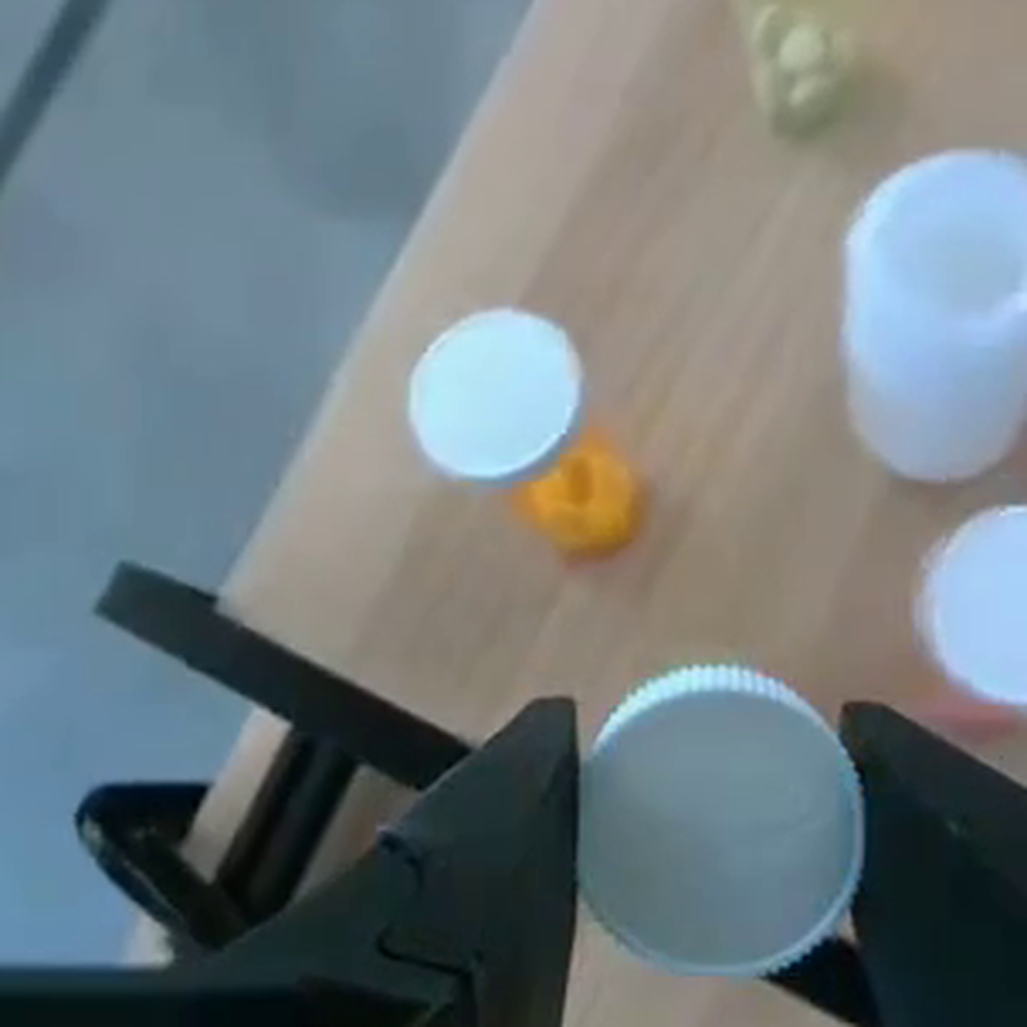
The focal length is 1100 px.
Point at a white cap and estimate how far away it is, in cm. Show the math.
Position in the image: (723, 788)
Edges: (721, 669), (721, 974)
Size in the image = 974 − 669 = 305 px
True size ≈ 2.7 cm
Depth = focal length × true size ÷ size in the image = 1100 × 2.7 ÷ 305 = 9.7 cm
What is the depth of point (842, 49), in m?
0.230
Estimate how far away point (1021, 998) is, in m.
0.068
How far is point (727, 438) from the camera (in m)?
0.217
